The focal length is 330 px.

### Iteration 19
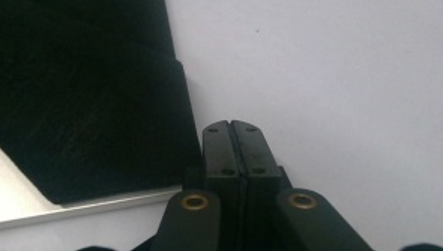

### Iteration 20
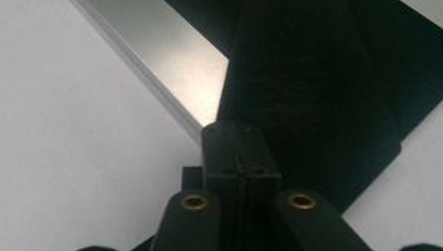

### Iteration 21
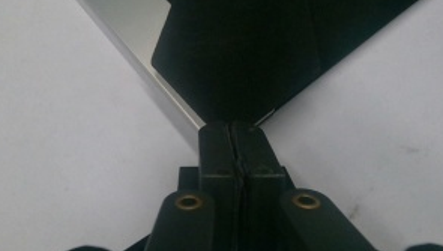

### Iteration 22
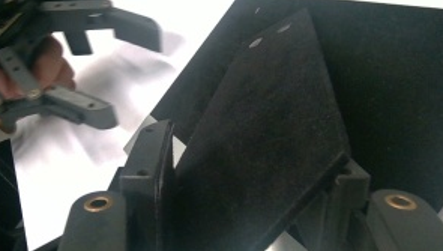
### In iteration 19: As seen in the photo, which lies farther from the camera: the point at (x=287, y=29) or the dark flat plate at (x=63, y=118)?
the point at (x=287, y=29)

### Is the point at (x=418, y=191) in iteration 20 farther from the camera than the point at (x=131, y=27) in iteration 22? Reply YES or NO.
NO

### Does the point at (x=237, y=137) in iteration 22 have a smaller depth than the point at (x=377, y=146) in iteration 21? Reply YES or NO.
YES

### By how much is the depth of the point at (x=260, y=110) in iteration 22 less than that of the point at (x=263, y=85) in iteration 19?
2.3cm

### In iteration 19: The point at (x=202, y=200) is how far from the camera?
6.9cm

